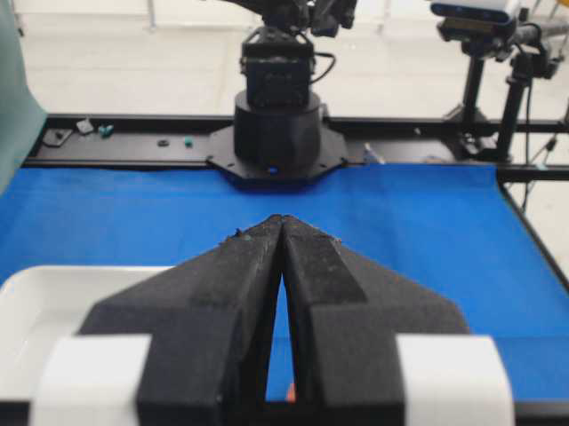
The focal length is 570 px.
Question: what is distance of the spot at pixel [330, 142] to the camera
In meters, please. No need to be exact.
Answer: 0.78 m

Question: what is distance of the spot at pixel [148, 211] to the camera
In meters, please. No need to be exact.
Answer: 0.66 m

Question: what is distance of the spot at pixel [251, 157] to the camera
In meters, please. No need to be exact.
Answer: 0.71 m

